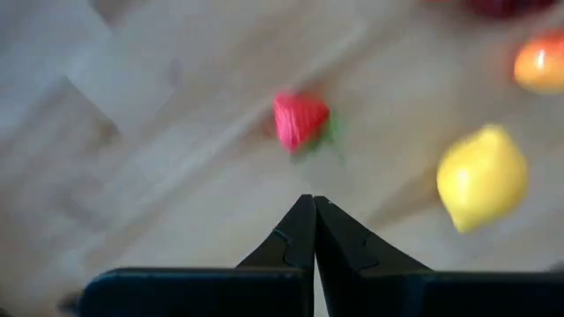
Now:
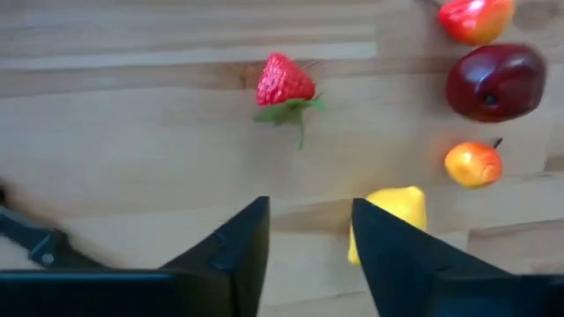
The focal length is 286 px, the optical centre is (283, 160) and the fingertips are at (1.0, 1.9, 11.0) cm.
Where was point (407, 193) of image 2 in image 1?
[479, 144]
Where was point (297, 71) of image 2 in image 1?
[302, 102]
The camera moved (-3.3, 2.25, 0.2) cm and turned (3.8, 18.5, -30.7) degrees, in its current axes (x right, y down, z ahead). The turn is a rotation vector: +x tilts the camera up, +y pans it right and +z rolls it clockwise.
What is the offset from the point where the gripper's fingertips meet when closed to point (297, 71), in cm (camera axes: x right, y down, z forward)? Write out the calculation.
In image 1: (302, 102)
Lens distortion: small
With the camera's turn undone = (302, 102) rotated by (-3.8, -18.5, 30.7) degrees = (235, 114)
Shift in x = 235 - 297 = -62 px
Pixels from centre = 235 - 283 = -48 px
Depth = (focal length * move right - pixels from centre * move ahead) / shift = (286 * (-3.3) - (-48) * 0.2) / (-62) = (-943.8 - (-9.6)) / (-62) = -934.2 / (-62) = 15.1 cm
Right of the camera = (x - centre x) * depth / focal length = (297 - 283) * 15.1 / 286 = 0.7 cm
Down from the camera = (y - centre y) * depth / focal length = (71 - 160) * 15.1 / 286 = -4.7 cm
From the fingertips = (right, down, depth) - fingertips = (0.7, -4.7, 15.1) - (1.0, 1.9, 11.0) = (-0.3, -6.6, 4.1) cm
Between the fingers? no
